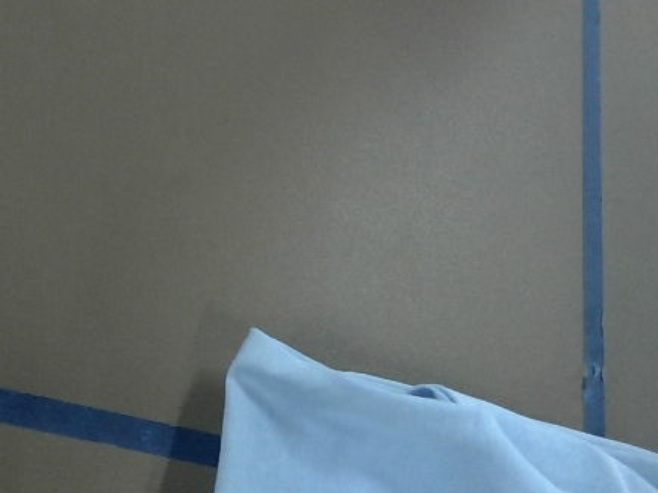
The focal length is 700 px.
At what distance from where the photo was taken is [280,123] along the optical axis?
27.3 centimetres

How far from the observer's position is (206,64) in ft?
0.888

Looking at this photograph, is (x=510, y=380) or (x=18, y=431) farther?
(x=510, y=380)

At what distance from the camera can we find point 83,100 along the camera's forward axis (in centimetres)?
24.7

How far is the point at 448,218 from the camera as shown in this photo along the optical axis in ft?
0.934

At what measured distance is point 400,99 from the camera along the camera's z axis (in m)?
0.298

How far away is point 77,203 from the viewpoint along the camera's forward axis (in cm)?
23.3

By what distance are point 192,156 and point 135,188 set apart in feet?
0.081

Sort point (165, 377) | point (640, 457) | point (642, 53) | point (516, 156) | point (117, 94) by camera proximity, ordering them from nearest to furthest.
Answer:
point (165, 377) → point (117, 94) → point (640, 457) → point (516, 156) → point (642, 53)

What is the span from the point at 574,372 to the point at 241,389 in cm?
13.7

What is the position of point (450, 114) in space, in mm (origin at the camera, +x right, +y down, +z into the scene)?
(51, -56, 304)

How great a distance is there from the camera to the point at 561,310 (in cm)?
28.8

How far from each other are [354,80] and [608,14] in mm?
154

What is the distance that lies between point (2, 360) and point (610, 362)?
0.227 meters

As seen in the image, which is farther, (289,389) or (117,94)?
(117,94)

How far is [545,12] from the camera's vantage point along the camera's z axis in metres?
0.348

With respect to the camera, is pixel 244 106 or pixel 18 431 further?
pixel 244 106

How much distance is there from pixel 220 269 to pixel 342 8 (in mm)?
132

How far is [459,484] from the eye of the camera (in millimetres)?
229

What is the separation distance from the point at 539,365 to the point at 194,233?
14.1 cm

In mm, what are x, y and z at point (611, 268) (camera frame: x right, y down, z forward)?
(120, 10, 306)

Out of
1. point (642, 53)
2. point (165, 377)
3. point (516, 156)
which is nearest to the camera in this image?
point (165, 377)

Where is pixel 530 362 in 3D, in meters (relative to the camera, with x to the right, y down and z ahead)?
(0.077, 0.045, 0.274)
